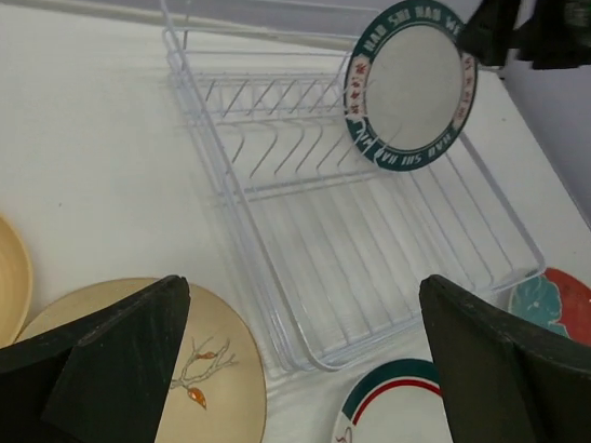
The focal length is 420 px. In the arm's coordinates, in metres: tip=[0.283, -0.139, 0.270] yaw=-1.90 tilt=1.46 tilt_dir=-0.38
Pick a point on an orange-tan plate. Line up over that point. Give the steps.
Orange-tan plate: at (207, 441)
Spot straight below the gripper: (194, 408)
Gap right in the picture ~ 0.015 m
Gap up in the picture ~ -0.025 m
Picture right, in the arm's axes = (cos(yaw), sin(yaw)) = (cos(-1.90), sin(-1.90)) = (-0.323, -0.946)
Picture up, in the arm's axes = (-sin(yaw), cos(yaw)) = (0.946, -0.323)
Move = gap right * picture right + gap up * picture up = 0.015 * (-0.323, -0.946) + (-0.025) * (0.946, -0.323) = (-0.028, -0.006) m
New position = tip + move = (0.283, -0.139) + (-0.028, -0.006) = (0.255, -0.145) m
Length of the move = sqrt((-0.028)**2 + (-0.006)**2) = 0.029 m
Lined up already (within 0.02 m)? 0.029 >= 0.02, so no
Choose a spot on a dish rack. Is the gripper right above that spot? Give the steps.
Dish rack: at (340, 236)
Spot straight below the gripper: (194, 408)
Gap right in the picture ~ 0.141 m
Gap up in the picture ~ 0.202 m
Picture right, in the arm's axes = (cos(yaw), sin(yaw)) = (cos(-1.90), sin(-1.90)) = (-0.323, -0.946)
Picture up, in the arm's axes = (-sin(yaw), cos(yaw)) = (0.946, -0.323)
Move = gap right * picture right + gap up * picture up = 0.141 * (-0.323, -0.946) + 0.202 * (0.946, -0.323) = (0.146, -0.199) m
New position = tip + move = (0.283, -0.139) + (0.146, -0.199) = (0.429, -0.338) m
Length of the move = sqrt(0.146**2 + (-0.199)**2) = 0.247 m
Lined up (within 0.02 m)? 0.247 >= 0.02, so no
